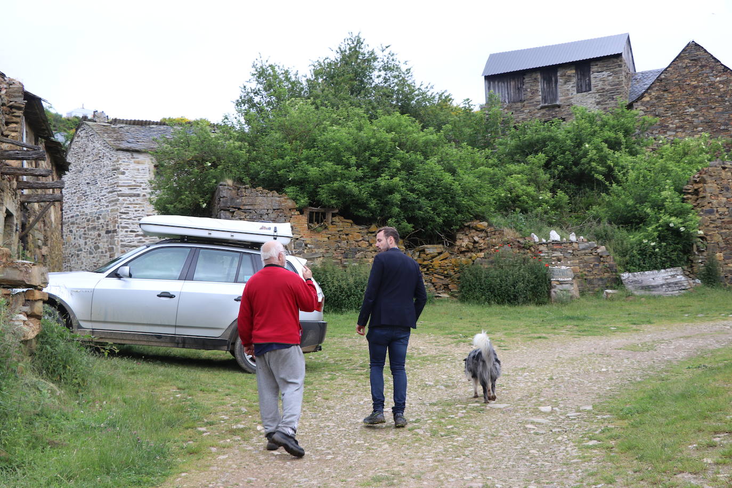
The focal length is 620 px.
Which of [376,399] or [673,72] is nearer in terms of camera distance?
[376,399]

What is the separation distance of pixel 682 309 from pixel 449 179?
6888mm

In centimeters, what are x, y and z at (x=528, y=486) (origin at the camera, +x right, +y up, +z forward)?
(111, -166, 427)

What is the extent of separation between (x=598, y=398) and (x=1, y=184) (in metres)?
11.4

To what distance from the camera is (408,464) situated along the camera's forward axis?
480 centimetres

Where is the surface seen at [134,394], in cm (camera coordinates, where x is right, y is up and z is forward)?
(-241, -157, 649)

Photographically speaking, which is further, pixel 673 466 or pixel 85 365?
pixel 85 365

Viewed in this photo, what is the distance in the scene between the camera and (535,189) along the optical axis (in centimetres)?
2170

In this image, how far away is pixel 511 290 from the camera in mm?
16562

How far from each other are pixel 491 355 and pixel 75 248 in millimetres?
24621

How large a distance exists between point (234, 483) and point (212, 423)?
1.67 m

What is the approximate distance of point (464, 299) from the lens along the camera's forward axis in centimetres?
1755

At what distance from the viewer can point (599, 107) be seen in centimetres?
2984

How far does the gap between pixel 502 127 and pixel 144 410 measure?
82.2 feet

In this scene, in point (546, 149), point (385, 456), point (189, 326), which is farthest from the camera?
point (546, 149)

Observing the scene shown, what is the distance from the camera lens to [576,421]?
19.4 ft

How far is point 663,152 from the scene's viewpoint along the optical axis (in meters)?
21.7

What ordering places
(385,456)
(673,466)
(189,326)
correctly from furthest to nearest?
(189,326) > (385,456) > (673,466)

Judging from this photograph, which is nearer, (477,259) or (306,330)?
(306,330)

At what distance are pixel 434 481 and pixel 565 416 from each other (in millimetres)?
2245

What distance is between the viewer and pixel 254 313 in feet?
17.3

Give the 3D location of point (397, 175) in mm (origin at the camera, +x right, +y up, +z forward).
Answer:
(886, 1945, 17719)

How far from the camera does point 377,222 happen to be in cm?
1816
